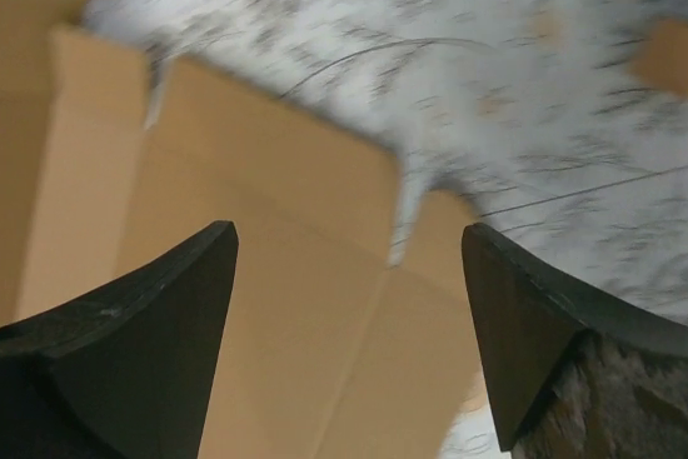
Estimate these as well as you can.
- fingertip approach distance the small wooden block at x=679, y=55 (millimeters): 88
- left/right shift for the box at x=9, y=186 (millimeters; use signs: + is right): -235
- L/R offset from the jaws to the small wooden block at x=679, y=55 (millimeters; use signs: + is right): 131
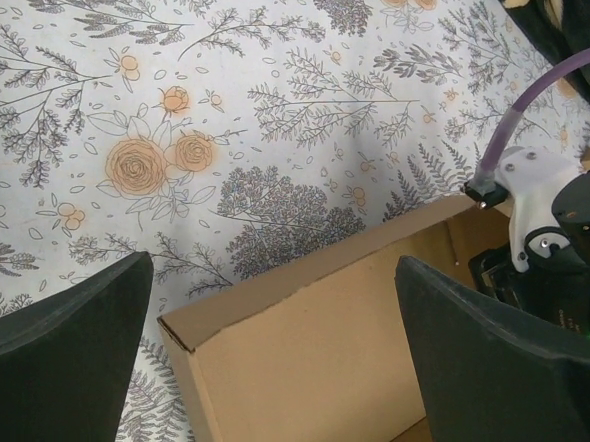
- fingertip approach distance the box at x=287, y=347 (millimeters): 38
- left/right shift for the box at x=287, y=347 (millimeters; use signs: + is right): 6
